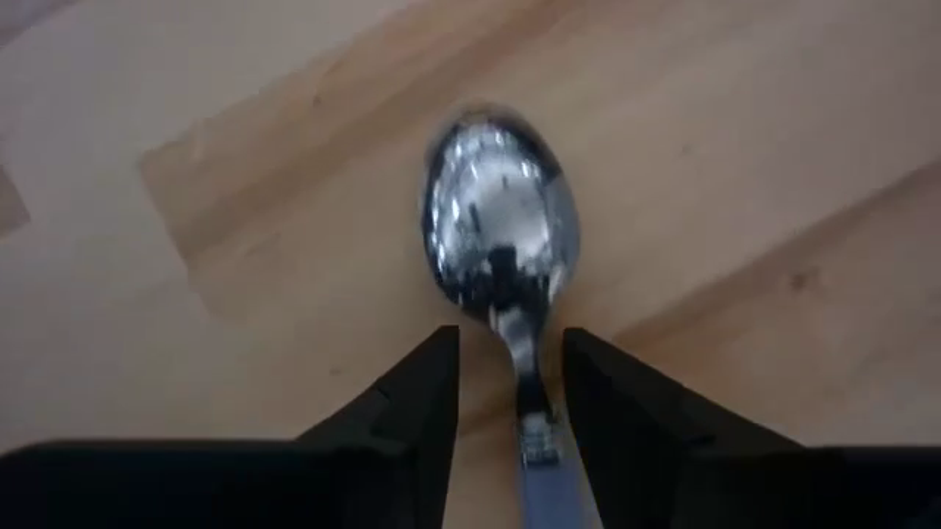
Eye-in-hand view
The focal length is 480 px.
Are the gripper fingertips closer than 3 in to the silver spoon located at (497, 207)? Yes
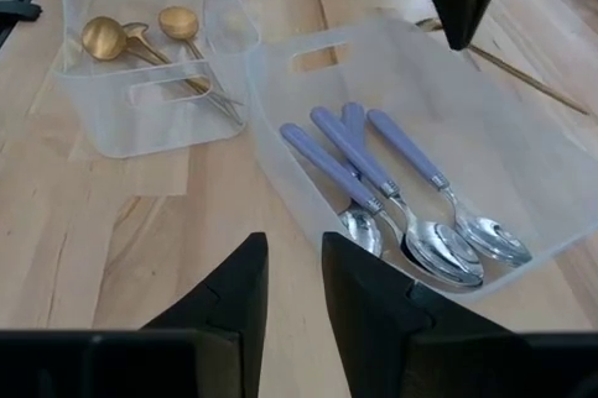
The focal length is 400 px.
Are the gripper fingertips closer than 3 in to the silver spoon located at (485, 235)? No
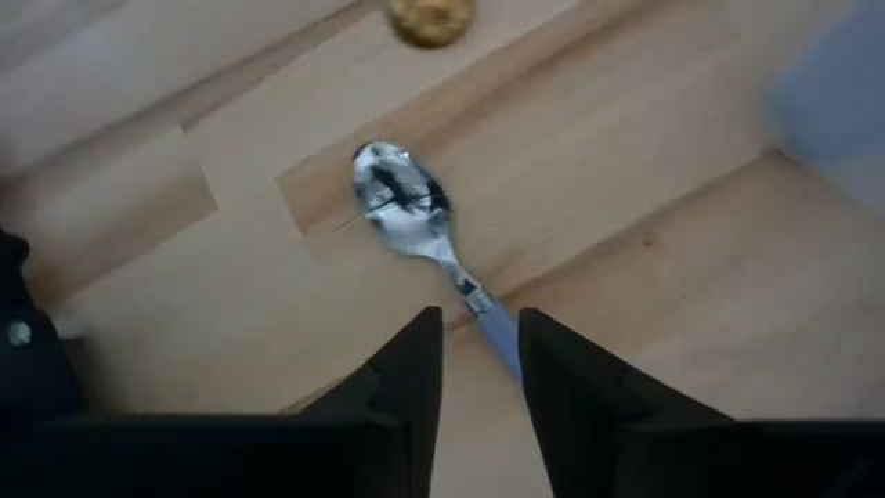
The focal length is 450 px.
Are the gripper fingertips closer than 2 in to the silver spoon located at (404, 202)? No
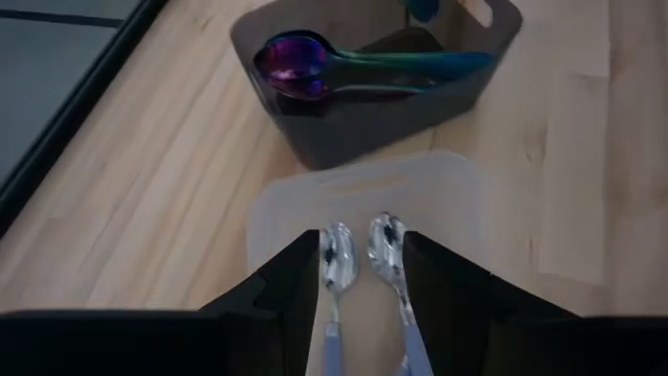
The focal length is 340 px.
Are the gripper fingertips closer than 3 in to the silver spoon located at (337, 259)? No
